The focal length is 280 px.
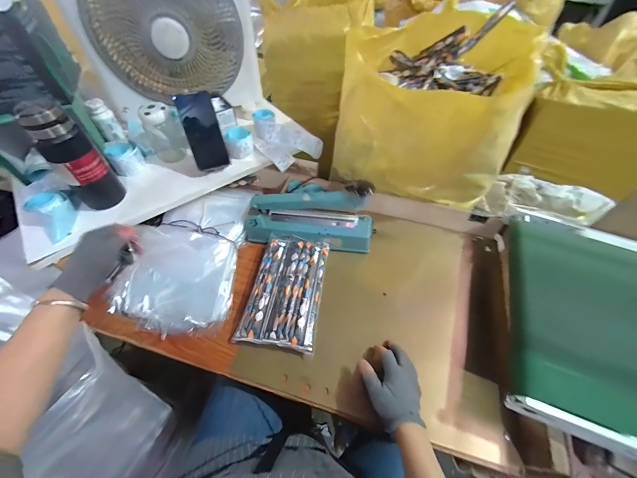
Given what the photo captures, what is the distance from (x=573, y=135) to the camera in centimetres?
95.8

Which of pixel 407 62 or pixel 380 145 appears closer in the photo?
pixel 380 145

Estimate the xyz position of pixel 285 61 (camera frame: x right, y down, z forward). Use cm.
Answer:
(-12.4, -66.5, 104.5)

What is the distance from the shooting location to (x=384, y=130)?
0.59 metres

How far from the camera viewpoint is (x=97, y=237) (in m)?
0.43

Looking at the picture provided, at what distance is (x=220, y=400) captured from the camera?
0.54m

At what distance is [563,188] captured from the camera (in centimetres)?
90.5

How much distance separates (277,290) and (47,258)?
0.44m

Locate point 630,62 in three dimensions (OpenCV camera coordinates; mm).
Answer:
(1111, -627, 991)

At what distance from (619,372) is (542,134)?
0.81 metres

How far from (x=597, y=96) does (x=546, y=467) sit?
101.6 cm

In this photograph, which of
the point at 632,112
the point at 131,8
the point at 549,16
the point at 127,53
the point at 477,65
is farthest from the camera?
the point at 549,16

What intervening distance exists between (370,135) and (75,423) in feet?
2.42

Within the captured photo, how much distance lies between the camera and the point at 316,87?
1.10 metres

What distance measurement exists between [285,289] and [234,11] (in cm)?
65.1

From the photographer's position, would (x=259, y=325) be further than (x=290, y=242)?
No

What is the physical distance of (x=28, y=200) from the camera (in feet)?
1.87

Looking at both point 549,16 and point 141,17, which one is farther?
point 549,16

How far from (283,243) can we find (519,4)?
146.4 centimetres

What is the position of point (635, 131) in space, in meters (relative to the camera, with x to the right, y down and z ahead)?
(0.981, -0.333, 0.860)

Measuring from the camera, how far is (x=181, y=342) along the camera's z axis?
0.57m

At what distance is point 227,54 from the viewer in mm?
711

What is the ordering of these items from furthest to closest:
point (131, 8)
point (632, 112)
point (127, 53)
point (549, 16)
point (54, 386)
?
point (549, 16)
point (632, 112)
point (127, 53)
point (131, 8)
point (54, 386)
